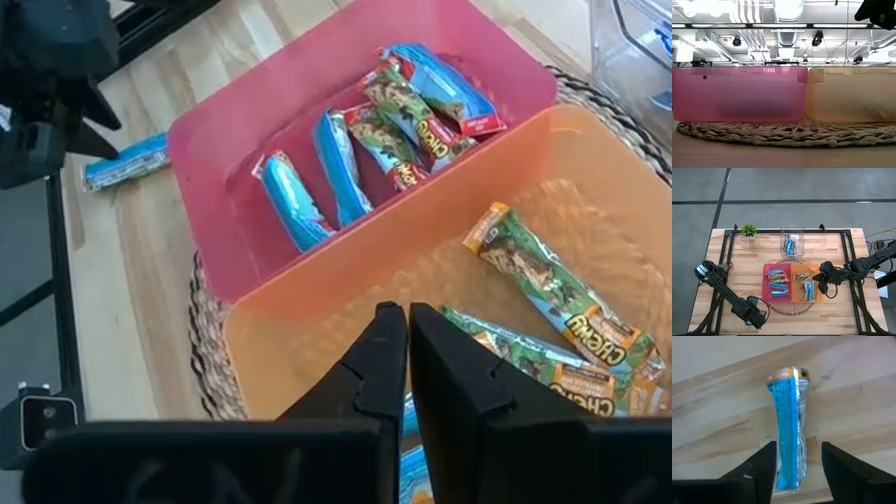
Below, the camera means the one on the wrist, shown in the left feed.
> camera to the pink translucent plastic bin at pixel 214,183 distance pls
About 41.5 centimeters
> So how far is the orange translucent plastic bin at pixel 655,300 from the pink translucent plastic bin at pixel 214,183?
About 34.9 centimeters
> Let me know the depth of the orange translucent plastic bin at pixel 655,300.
About 25.6 centimeters
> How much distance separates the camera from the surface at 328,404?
About 6.2 centimeters
